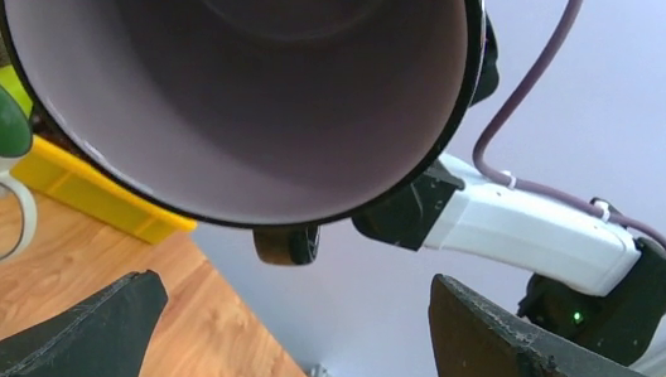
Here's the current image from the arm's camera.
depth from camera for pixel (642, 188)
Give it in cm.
81.9cm
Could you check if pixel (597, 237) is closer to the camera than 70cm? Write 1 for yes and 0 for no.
1
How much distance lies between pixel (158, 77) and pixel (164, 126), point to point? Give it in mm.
15mm
